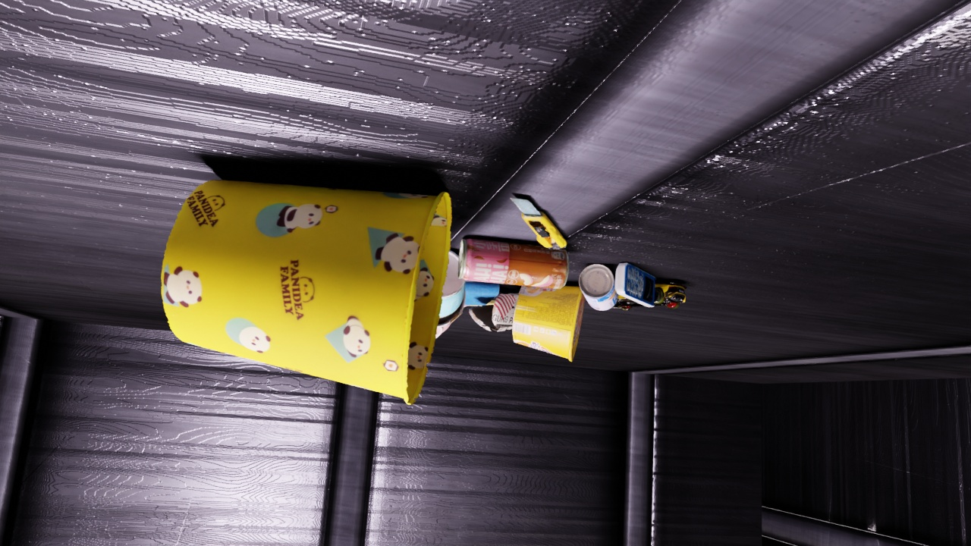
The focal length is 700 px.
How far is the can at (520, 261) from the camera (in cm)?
95.6
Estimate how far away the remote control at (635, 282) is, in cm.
107.2
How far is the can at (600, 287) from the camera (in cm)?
110.7
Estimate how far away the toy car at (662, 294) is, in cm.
117.6
